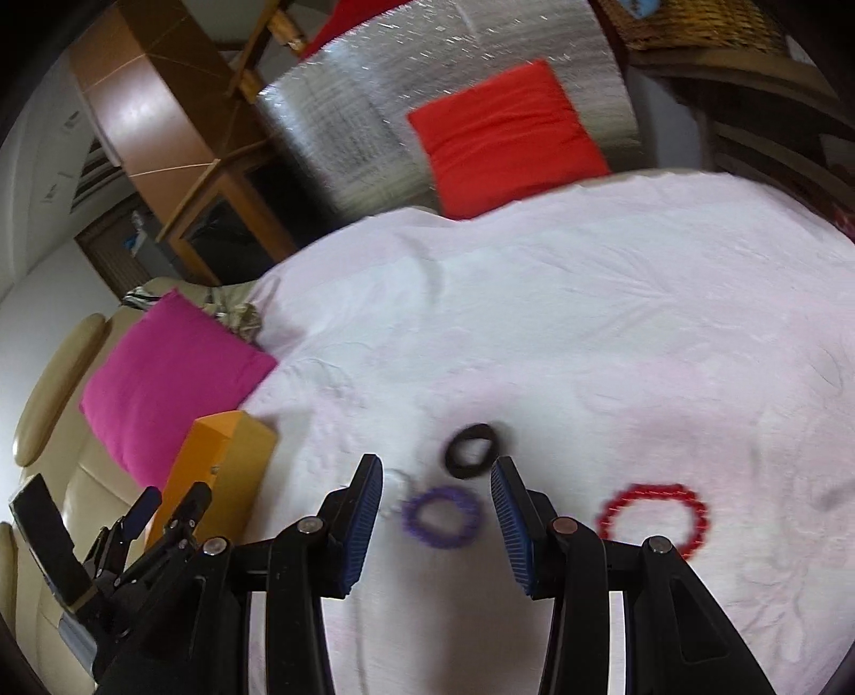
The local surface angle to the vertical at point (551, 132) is 40°.
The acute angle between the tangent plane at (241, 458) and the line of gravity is 0°.
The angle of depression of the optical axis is 35°.
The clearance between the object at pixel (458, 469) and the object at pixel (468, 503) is 9 mm.
